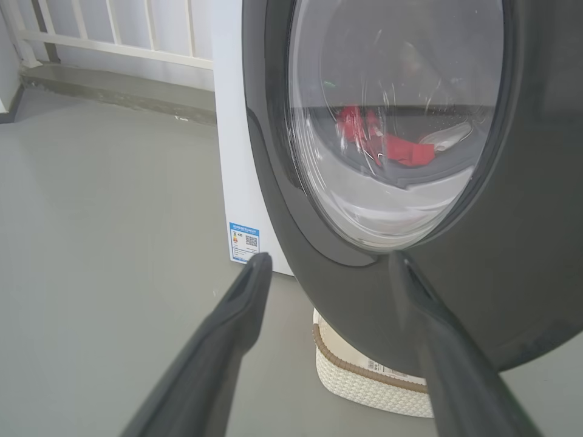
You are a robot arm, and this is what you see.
For this image, is the low ledge @ (x=112, y=91) less than 70 inches away from the camera? Answer in JSON.
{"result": true}
Does the camera see pixel (x=135, y=260) from a shorter distance than the white railing @ (x=124, y=50)? Answer in JSON.
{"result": true}
How much distance separates the camera from pixel (x=81, y=356)? Give it in inches. Answer in JSON.
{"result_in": 22.8}
